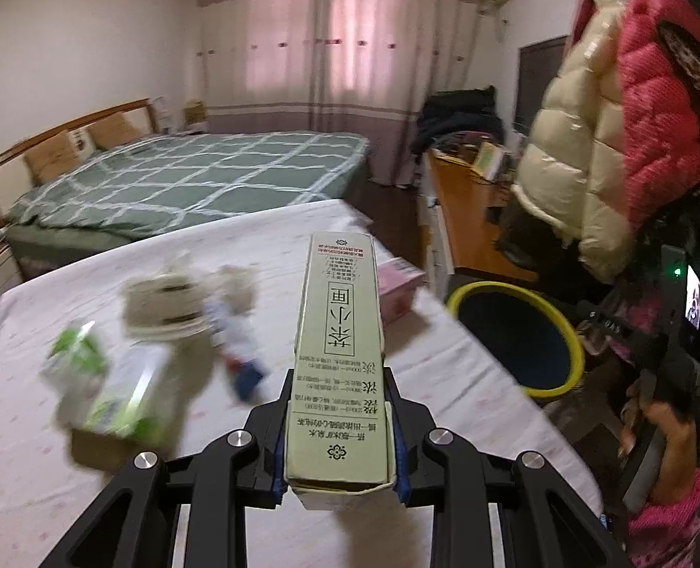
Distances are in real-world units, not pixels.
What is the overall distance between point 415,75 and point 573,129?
263.6 cm

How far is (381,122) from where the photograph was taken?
2643 millimetres

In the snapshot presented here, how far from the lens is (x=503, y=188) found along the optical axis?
1467 millimetres

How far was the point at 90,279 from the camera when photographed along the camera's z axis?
1.067 ft

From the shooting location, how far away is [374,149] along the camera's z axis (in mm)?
2782

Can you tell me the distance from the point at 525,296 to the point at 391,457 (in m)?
0.503

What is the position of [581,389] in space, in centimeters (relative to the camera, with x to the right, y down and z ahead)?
(48.2, 20.6, 48.0)

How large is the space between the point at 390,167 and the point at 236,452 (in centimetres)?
304.3

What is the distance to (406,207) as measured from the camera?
2591mm

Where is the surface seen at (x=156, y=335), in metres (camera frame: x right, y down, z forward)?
(-0.160, 0.041, 0.219)

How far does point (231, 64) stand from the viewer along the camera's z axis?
2.498 m

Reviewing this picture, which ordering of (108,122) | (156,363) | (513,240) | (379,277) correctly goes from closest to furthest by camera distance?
(156,363)
(379,277)
(513,240)
(108,122)

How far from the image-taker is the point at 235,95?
2.693m

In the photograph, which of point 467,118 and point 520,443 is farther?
point 467,118

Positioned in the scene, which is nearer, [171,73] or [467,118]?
[467,118]

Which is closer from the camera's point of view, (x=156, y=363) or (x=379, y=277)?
(x=156, y=363)

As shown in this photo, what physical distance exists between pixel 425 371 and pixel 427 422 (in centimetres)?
20.9

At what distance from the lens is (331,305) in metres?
0.117

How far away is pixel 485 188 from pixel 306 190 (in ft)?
2.946

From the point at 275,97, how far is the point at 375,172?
1299mm

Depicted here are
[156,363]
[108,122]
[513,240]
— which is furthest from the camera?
[108,122]

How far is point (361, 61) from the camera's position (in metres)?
2.390

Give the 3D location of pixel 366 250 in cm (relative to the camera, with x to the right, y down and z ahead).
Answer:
(0.8, -1.5, 14.3)
